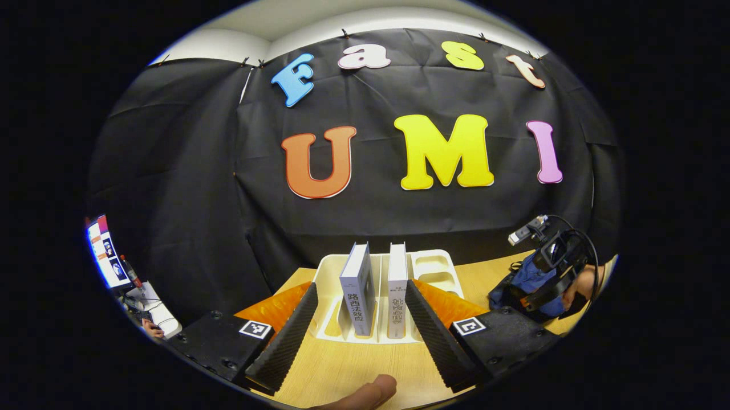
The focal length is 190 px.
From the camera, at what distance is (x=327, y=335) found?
328 mm

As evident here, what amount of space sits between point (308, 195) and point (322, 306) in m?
0.42

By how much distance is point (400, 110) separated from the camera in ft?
1.68

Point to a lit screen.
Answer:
[102,250]

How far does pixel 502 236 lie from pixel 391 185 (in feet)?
1.57

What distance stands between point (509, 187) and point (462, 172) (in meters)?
0.20

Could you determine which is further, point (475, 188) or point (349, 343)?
point (475, 188)

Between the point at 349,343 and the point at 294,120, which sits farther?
the point at 294,120

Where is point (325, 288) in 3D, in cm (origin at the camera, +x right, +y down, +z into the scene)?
(-10.6, 25.6, 44.9)

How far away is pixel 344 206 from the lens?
609 mm

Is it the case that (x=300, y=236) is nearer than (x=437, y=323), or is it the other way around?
(x=437, y=323)

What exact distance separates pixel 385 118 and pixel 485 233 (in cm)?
57.0

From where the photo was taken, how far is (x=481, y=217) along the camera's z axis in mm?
524

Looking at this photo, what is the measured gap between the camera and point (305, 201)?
0.63 meters

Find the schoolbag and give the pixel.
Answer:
(528, 279)

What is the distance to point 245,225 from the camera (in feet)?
2.24

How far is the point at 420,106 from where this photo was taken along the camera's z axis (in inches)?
19.56

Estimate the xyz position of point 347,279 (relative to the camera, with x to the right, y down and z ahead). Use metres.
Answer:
(-0.027, 0.132, 0.269)

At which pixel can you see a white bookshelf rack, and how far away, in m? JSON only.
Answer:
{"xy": [433, 265], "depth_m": 0.398}

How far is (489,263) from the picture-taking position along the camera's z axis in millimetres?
551
